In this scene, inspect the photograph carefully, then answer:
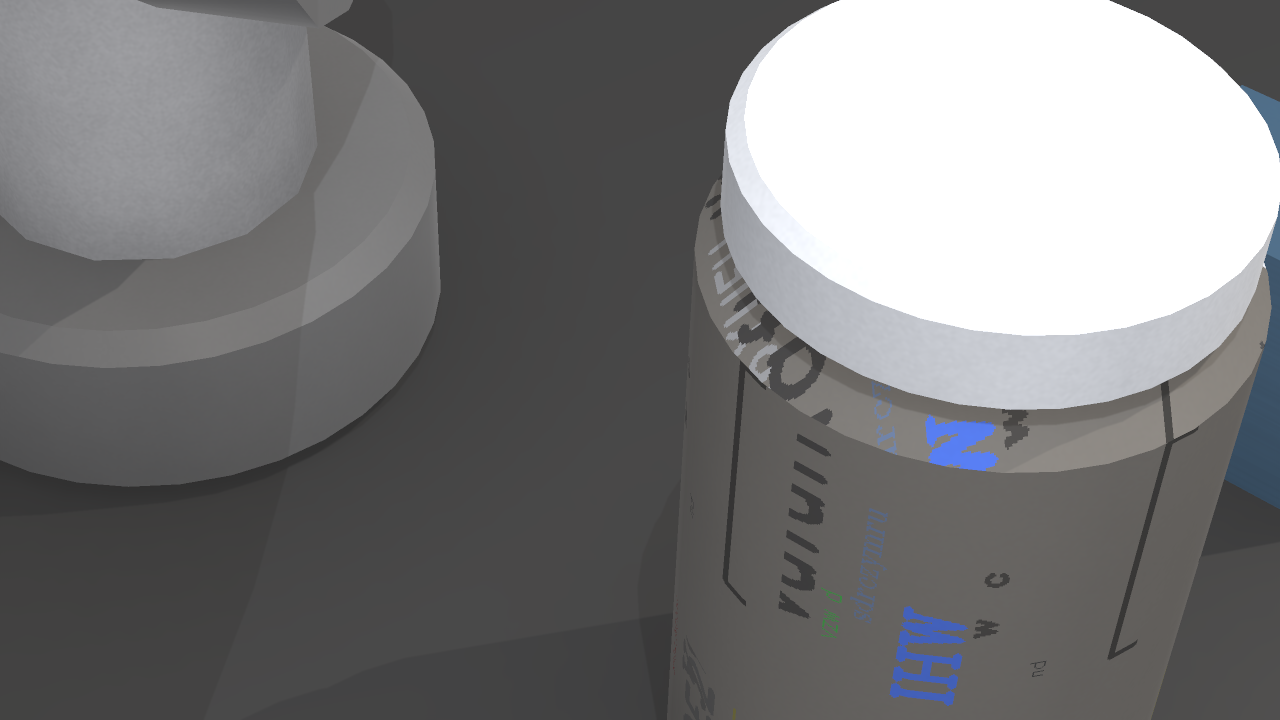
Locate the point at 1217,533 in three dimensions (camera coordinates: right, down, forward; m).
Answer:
(0.094, 0.028, 0.377)

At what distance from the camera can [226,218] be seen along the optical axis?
0.365 m

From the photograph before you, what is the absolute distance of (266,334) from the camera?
358 mm

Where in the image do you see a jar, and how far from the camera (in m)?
[964, 363], 0.242 m

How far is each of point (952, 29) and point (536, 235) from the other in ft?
0.534

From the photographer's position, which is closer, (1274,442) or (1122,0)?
(1274,442)

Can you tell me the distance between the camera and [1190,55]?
0.269 m

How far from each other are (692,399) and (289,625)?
0.341 ft

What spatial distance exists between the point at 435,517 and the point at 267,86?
0.243 ft

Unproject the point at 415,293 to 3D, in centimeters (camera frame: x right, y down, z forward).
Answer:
(-3.7, -1.1, 38.5)

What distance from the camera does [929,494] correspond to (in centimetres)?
25.3

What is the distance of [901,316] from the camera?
0.789 ft

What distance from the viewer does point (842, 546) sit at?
0.867 ft

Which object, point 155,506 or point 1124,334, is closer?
point 1124,334

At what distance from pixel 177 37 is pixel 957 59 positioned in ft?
0.415

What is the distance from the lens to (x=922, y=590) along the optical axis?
0.264m

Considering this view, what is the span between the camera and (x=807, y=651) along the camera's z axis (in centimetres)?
28.0

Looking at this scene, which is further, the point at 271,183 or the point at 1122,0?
the point at 1122,0
